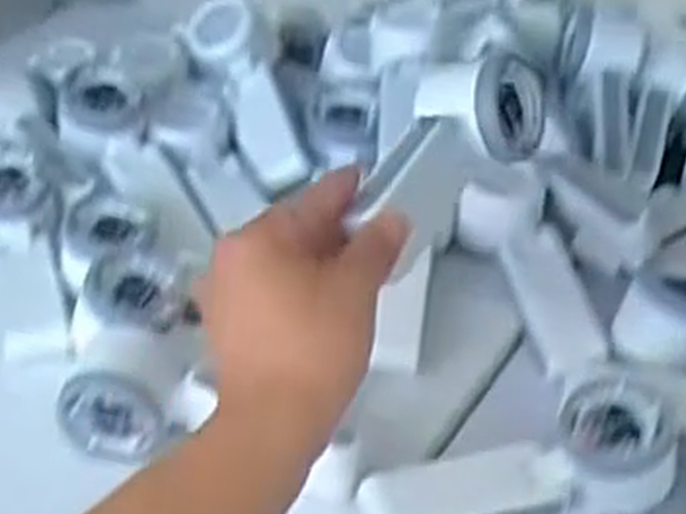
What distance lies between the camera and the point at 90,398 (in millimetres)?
606

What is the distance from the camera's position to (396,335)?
0.67 meters

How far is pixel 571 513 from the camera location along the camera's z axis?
60.0 cm

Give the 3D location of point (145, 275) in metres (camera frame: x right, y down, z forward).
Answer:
(-0.114, 0.011, 0.669)

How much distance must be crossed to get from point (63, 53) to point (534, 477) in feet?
1.57

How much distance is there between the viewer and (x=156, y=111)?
80.4cm

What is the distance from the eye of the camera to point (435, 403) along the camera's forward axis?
2.155 ft

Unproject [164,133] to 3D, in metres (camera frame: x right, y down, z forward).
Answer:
(-0.121, -0.084, 0.798)

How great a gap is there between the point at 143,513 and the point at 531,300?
1.211ft

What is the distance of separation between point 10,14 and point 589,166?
53.2 centimetres

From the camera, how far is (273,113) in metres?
0.81

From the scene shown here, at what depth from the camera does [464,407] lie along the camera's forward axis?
26.05 inches

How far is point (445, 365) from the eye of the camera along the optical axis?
0.68m

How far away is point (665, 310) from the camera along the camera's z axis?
2.206 feet

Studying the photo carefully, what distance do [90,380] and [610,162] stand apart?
37.9cm

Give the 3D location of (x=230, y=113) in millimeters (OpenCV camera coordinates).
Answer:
(-78, -99, 815)
